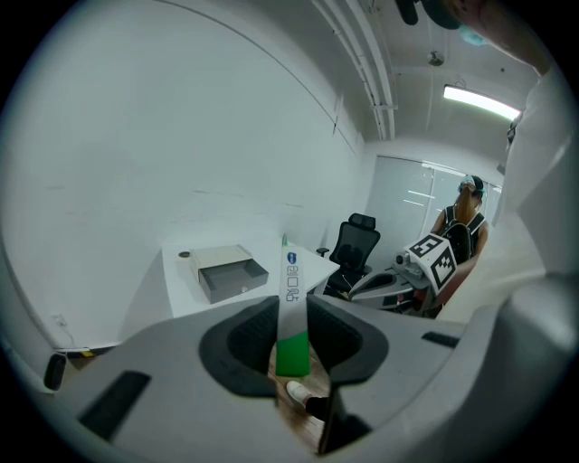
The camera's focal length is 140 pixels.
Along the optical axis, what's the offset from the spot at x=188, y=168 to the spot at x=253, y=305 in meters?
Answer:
-0.447 m
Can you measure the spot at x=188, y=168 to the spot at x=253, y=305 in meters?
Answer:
0.744 m
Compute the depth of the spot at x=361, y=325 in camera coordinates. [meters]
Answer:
0.063 m
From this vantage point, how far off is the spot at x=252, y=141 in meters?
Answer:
0.743 m
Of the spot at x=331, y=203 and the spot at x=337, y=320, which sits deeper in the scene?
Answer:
The spot at x=331, y=203
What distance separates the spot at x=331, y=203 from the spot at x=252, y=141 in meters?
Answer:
1.311 m
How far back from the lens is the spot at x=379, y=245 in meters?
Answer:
2.247 m
